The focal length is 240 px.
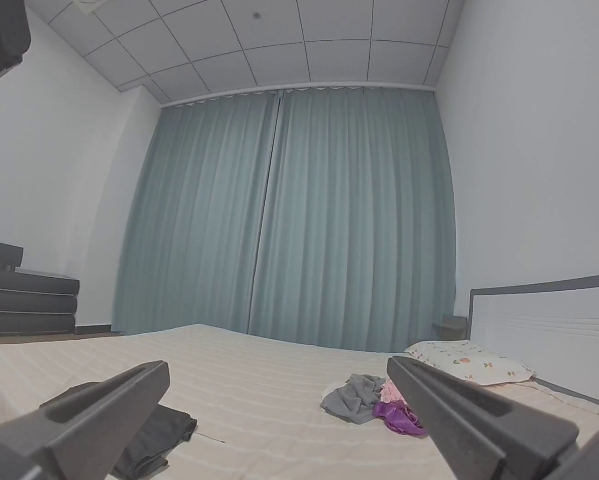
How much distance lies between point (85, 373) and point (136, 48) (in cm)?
289.2

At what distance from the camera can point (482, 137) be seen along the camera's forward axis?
1437 millimetres

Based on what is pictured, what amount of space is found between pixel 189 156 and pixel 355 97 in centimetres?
190.7

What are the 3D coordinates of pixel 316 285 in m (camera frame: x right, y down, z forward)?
(0.145, 0.371, 1.938)

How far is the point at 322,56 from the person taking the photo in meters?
2.013

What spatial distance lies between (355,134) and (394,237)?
3.449ft

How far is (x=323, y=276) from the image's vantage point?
1947 mm

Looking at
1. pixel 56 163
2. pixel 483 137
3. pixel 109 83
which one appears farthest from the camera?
pixel 109 83

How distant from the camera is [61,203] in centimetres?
175.7

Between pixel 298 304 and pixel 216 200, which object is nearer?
pixel 298 304

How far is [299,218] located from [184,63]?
2094 millimetres

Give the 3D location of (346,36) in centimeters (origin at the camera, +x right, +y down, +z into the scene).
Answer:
(46.9, -180.9, 176.5)

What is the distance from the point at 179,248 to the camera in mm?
2185

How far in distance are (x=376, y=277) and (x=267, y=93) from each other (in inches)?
89.11

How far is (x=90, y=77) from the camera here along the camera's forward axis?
1.815m

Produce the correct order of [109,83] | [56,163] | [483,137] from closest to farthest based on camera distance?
[483,137] < [56,163] < [109,83]

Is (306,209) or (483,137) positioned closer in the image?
(483,137)

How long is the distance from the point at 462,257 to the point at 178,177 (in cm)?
283.0

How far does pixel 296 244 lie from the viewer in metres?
2.034

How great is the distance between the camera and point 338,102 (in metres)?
2.316

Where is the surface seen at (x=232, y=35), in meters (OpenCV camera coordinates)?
(-0.567, -1.901, 1.764)

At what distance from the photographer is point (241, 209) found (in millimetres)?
2175

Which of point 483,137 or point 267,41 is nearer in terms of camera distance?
point 483,137
